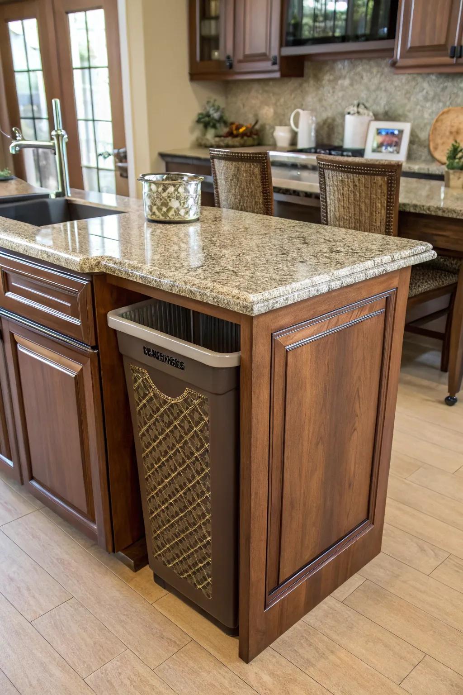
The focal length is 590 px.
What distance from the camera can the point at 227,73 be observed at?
14.8 ft

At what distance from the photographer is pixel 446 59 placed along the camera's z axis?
11.0 ft

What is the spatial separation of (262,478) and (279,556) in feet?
0.85

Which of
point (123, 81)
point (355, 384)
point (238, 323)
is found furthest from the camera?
point (123, 81)

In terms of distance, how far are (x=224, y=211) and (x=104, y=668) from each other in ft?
4.79

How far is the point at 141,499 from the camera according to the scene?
1.62m

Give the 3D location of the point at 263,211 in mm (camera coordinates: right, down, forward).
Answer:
(158, -673, 2926)

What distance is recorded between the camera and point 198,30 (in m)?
4.53

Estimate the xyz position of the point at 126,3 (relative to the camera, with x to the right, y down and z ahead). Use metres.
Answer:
(-0.72, -2.34, 4.01)

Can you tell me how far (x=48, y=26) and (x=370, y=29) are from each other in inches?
94.2

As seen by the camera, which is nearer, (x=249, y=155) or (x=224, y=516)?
(x=224, y=516)

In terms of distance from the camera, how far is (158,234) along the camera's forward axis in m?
1.66

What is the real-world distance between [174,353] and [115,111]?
3.60m

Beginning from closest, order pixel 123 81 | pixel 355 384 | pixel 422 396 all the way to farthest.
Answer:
1. pixel 355 384
2. pixel 422 396
3. pixel 123 81

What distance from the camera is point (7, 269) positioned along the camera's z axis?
1.72 metres

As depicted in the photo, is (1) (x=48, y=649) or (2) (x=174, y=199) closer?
(1) (x=48, y=649)

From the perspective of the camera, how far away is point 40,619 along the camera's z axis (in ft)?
5.13

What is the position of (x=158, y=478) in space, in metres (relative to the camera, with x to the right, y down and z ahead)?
(-0.19, 0.34, 1.51)

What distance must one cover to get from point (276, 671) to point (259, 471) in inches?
20.9

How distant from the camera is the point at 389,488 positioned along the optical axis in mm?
2133

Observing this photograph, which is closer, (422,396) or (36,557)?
(36,557)

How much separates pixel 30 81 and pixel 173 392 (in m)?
4.36

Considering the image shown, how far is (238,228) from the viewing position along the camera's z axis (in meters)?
1.79
